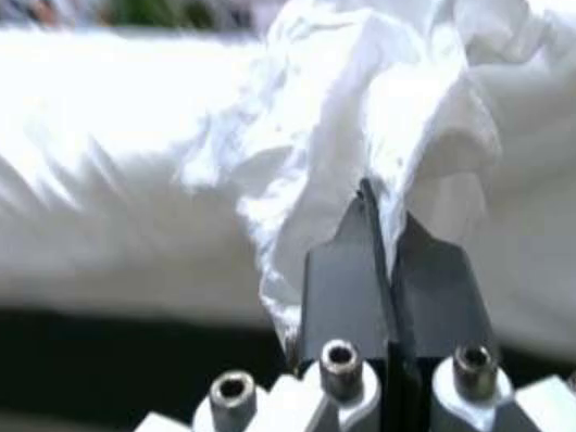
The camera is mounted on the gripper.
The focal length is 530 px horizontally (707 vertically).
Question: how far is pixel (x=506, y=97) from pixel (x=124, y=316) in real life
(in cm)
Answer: The distance from pixel (x=124, y=316) to pixel (x=506, y=97) is 42.4 cm.

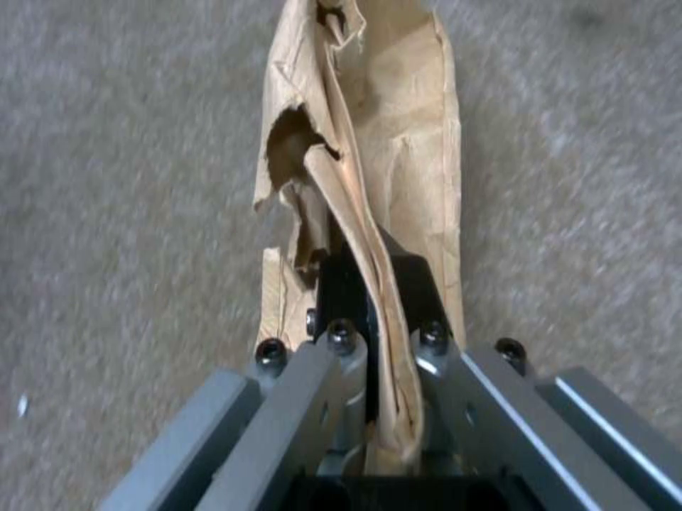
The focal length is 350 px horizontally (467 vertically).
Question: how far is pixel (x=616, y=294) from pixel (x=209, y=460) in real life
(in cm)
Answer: The distance from pixel (x=209, y=460) to pixel (x=616, y=294) is 18.1 cm.

